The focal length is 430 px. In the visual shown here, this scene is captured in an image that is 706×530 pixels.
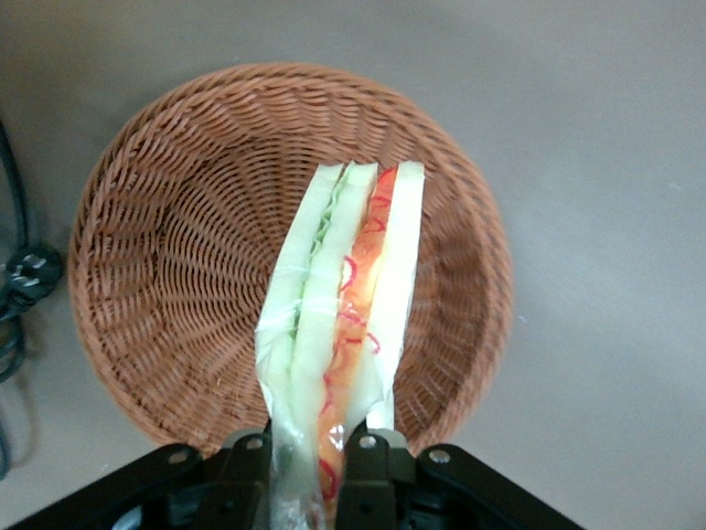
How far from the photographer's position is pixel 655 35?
0.927 ft

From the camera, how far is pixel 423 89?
0.30 meters

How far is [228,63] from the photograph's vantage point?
0.30m

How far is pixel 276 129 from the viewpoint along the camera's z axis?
294 millimetres

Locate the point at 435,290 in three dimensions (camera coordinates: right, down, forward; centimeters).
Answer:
(5.7, 1.5, 31.1)

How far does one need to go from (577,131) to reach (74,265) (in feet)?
1.17

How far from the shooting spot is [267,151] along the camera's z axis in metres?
0.30

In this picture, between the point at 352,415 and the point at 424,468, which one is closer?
the point at 424,468

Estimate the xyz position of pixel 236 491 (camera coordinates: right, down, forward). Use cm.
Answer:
(-2.5, 4.7, 9.0)

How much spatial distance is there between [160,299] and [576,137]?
0.33 meters

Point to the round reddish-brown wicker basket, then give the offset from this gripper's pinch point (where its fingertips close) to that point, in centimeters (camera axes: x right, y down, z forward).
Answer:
(166,287), offset (-13.4, -3.9, 16.4)

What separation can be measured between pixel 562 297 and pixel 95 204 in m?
0.33

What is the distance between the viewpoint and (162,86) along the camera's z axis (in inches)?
12.08

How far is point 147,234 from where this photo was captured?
0.31 meters

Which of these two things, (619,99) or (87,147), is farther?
(87,147)

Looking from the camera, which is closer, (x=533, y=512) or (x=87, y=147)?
(x=533, y=512)

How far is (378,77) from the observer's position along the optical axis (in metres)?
0.30

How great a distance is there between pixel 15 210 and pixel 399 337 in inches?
13.24
